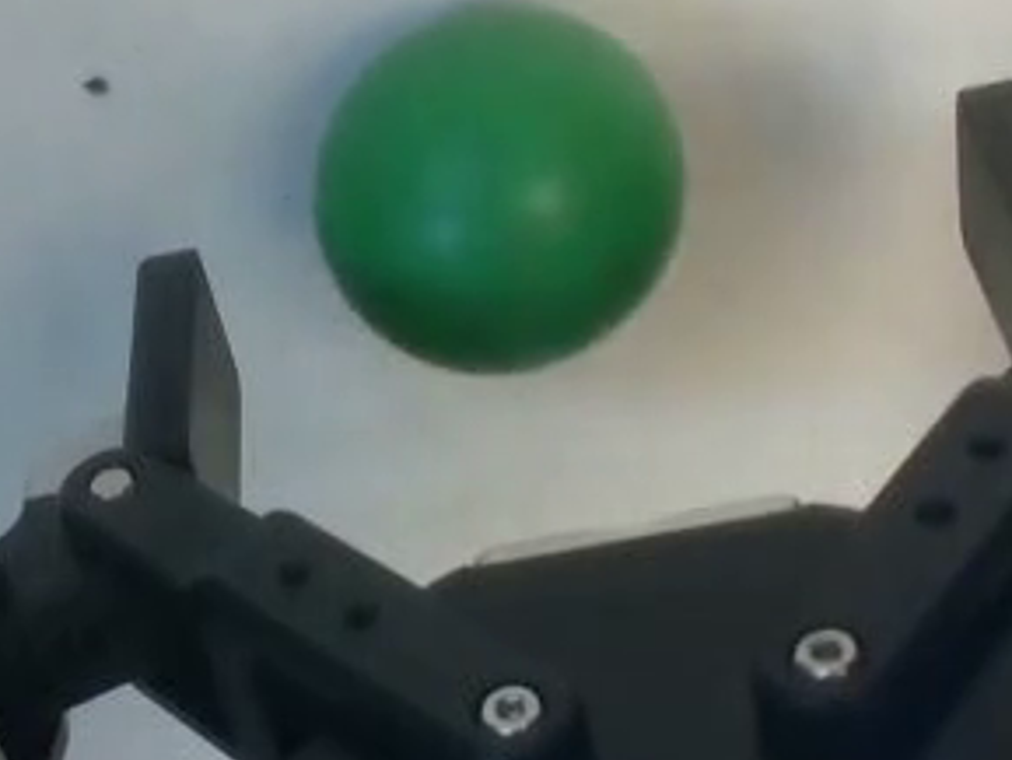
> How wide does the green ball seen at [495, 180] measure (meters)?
Roughly 0.044 meters
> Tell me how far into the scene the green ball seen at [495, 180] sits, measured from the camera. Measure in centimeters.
Roughly 23.6 centimeters
